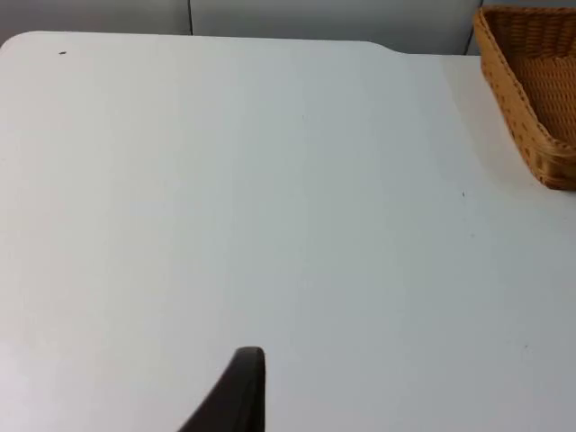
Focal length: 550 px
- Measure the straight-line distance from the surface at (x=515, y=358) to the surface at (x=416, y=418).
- That's roughly 0.103 metres.
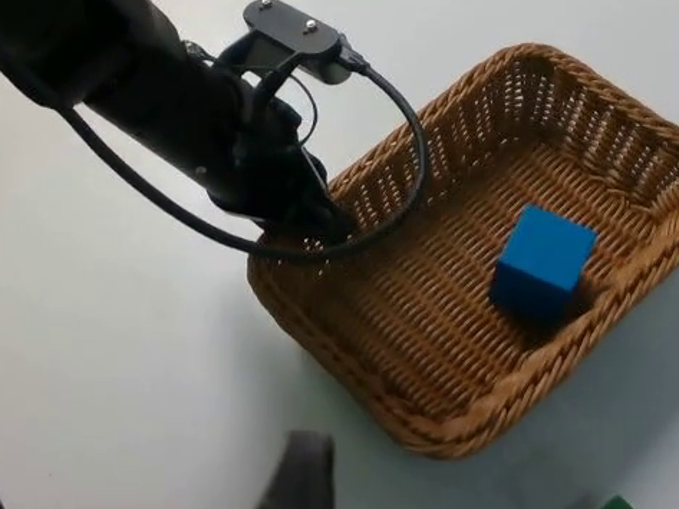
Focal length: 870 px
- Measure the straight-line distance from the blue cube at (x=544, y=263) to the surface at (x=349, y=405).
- That's roughly 0.158 metres.
